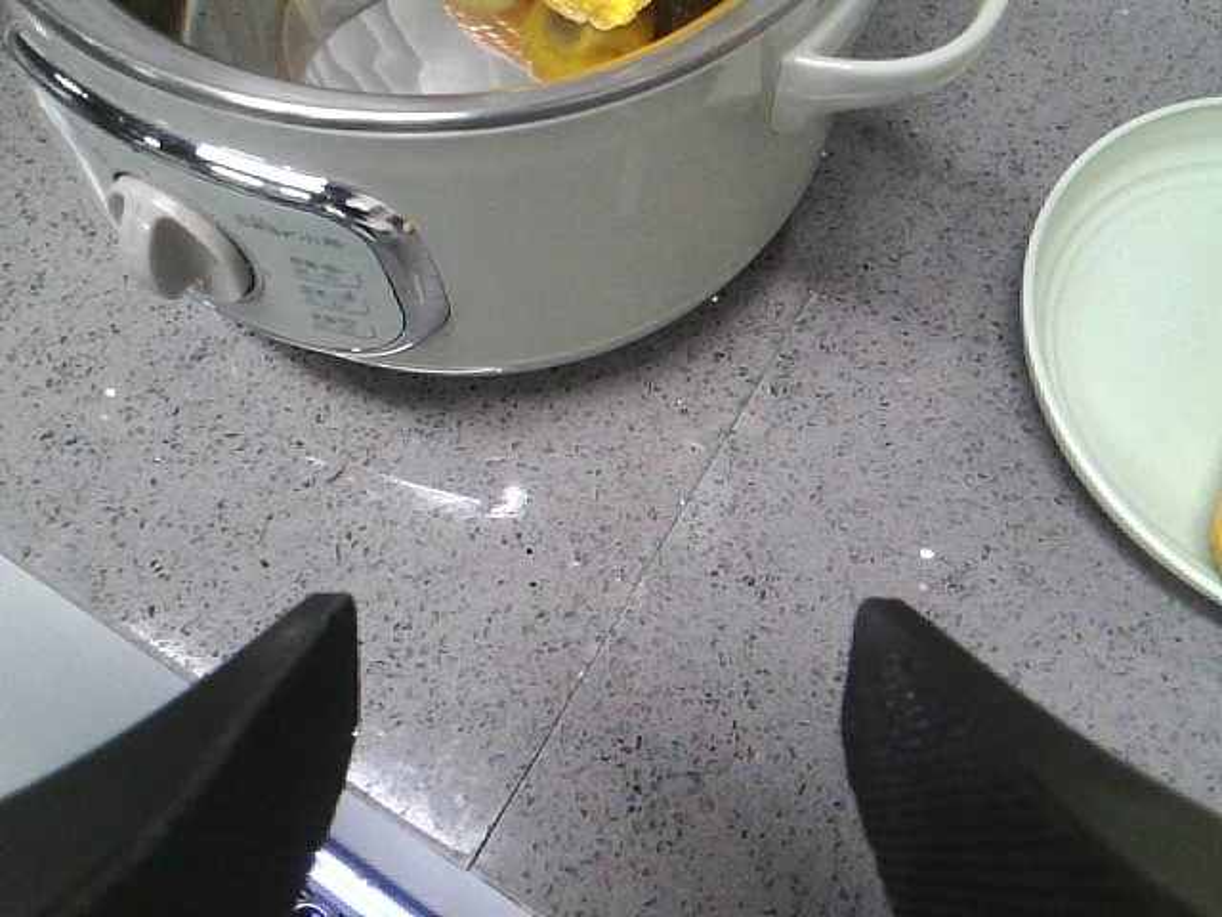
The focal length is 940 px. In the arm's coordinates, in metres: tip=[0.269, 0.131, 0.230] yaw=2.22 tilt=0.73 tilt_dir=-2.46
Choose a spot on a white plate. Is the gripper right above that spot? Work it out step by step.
White plate: at (1121, 277)
Going straight down, the gripper lands at: (614, 734)
Gap right in the image ≈ 0.176 m
Gap up in the image ≈ 0.158 m
Image right, in the arm's axes = (cos(yaw), sin(yaw)) = (cos(2.22), sin(2.22)) = (-0.605, 0.797)
Image up, in the arm's axes = (-sin(yaw), cos(yaw)) = (-0.797, -0.605)
Move = gap right * image right + gap up * image up = 0.176 * (-0.605, 0.797) + 0.158 * (-0.797, -0.605) = (-0.232, 0.045) m
Goal = tip + move = (0.269, 0.131) + (-0.232, 0.045) = (0.037, 0.176) m
Length of the move = sqrt((-0.232)^2 + 0.045^2) = 0.236 m
Lined up (within 0.02 m)? 0.236 >= 0.02, so no
